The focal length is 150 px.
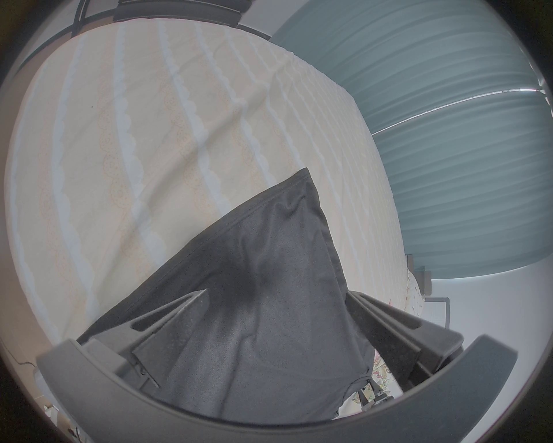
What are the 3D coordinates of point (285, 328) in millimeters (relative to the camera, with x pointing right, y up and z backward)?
(12, -138, -169)

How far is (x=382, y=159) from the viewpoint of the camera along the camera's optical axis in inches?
43.75

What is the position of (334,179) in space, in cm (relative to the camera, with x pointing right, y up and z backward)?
(13.2, 9.6, -31.6)

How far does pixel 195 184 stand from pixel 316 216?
17.3 centimetres

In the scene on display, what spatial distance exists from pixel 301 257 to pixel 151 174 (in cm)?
19.7

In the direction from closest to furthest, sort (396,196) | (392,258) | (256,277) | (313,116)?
(256,277), (313,116), (392,258), (396,196)

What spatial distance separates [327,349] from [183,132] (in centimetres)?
38.5

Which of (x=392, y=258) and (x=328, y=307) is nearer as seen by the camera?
(x=328, y=307)

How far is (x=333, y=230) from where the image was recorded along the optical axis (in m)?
0.278

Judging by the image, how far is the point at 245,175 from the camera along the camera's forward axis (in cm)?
17.4

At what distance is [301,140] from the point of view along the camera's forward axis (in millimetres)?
260

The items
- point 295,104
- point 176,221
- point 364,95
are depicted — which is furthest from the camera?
point 364,95

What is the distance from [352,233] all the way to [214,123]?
0.346m

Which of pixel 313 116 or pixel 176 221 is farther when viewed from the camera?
pixel 313 116

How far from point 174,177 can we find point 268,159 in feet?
0.410

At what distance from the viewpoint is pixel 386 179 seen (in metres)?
0.863

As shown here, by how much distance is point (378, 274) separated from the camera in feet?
1.481

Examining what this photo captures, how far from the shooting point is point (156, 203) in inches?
4.34

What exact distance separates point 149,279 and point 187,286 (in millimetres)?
33

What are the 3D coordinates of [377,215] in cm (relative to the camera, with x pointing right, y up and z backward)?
(39.7, 2.7, -51.5)

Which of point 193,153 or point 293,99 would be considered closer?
point 193,153

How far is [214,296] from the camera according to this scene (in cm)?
12.7

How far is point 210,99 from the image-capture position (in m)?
0.154
